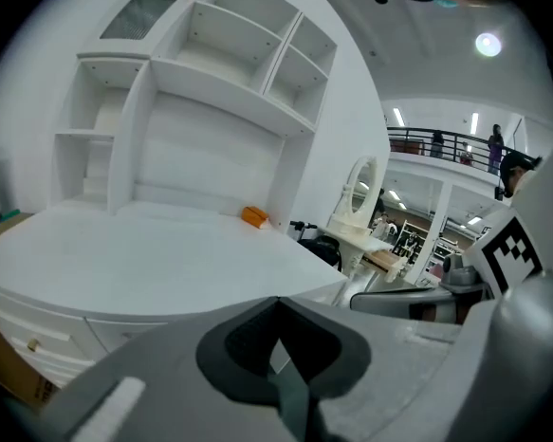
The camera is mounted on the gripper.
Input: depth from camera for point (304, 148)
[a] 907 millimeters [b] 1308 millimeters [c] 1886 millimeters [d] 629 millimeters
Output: d
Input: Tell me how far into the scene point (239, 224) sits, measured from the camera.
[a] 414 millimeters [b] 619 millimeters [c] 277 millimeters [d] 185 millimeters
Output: b
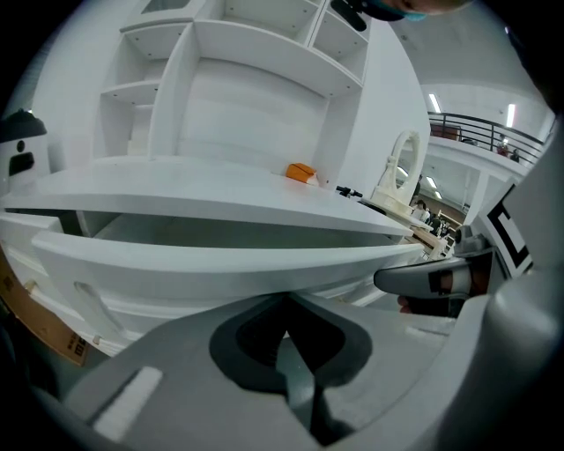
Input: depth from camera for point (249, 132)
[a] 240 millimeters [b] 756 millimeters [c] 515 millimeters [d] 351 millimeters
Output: c
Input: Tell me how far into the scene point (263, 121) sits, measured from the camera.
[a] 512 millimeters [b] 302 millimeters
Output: a
